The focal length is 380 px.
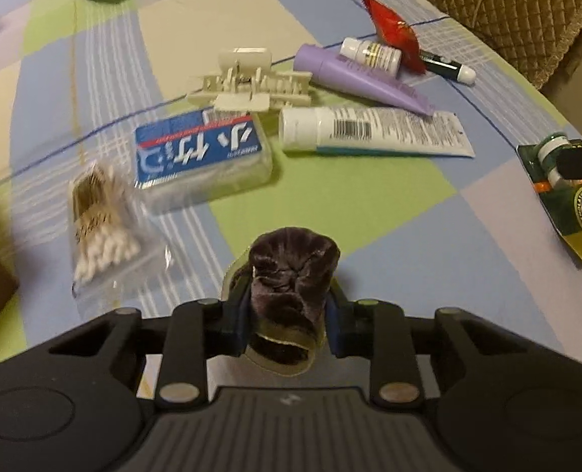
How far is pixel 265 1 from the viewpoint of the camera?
1.100 feet

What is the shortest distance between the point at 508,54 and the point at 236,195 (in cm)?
73.9

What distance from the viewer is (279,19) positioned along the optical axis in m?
0.319

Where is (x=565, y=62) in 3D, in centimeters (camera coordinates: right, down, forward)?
(60.4, -35.7, 59.1)

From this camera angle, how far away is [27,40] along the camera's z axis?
1.043 ft

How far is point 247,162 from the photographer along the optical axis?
0.213 m

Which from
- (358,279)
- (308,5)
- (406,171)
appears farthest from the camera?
(308,5)

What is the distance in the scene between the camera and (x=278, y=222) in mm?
223

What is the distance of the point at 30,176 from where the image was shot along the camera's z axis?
236mm

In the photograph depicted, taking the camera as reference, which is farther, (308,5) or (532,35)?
(532,35)

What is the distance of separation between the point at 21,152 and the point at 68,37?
162mm

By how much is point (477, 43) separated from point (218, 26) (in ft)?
0.865

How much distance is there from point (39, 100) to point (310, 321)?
1.035 ft

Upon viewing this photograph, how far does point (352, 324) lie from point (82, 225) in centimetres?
16.7

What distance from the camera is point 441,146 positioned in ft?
0.796

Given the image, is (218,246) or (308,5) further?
(308,5)

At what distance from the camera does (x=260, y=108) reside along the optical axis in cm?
22.2

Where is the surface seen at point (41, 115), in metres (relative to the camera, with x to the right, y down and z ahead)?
(-0.220, -0.099, 0.264)

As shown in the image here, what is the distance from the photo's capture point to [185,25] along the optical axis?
0.315 metres

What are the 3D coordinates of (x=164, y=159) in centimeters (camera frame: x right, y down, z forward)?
(-7.4, -4.3, 20.7)

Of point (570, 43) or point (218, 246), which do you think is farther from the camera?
point (570, 43)

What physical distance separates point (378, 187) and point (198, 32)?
22.8 centimetres

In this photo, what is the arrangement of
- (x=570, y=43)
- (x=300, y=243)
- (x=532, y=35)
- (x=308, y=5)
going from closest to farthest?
(x=300, y=243)
(x=308, y=5)
(x=570, y=43)
(x=532, y=35)
